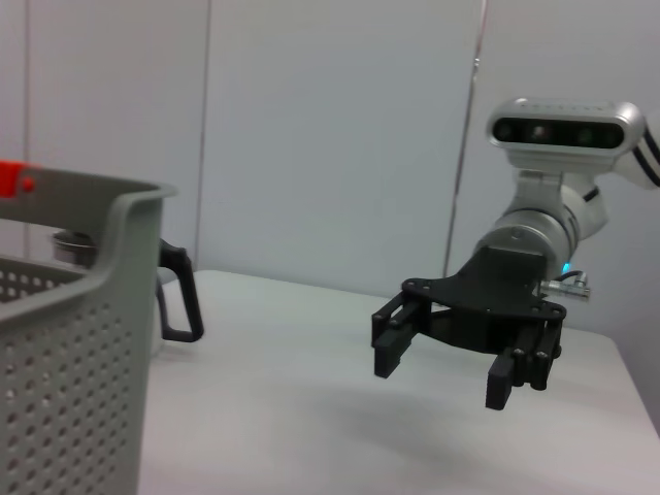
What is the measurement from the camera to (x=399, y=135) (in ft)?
2.806

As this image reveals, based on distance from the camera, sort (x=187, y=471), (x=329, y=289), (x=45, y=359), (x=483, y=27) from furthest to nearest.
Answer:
(x=329, y=289) > (x=483, y=27) > (x=187, y=471) > (x=45, y=359)

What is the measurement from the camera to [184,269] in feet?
1.865

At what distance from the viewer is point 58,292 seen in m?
0.260

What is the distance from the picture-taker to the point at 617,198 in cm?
79.1

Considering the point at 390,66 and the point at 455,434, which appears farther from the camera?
the point at 390,66

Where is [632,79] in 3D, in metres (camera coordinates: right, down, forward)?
(0.376, -0.209, 0.772)

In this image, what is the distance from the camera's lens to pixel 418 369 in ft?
2.081

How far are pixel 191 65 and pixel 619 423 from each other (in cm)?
66.6

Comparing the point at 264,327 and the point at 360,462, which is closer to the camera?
the point at 360,462

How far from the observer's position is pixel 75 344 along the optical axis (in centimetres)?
28.3

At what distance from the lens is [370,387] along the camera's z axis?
58.0 cm

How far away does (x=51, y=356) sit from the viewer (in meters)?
0.268

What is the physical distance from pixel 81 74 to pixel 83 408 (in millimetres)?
449

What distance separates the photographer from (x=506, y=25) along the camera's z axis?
80.0 cm

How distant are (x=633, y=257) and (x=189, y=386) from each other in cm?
57.7

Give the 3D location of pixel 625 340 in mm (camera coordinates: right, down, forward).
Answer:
(390, 115, 820)

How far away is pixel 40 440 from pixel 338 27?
709mm

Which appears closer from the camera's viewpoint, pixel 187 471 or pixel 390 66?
pixel 187 471

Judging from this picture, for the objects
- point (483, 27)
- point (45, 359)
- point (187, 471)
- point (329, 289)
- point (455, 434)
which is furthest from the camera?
point (329, 289)

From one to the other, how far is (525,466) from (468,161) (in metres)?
0.468

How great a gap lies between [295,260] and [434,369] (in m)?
0.347

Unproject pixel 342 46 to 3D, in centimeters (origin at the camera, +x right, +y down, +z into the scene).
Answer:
(2.6, -27.7, 85.3)
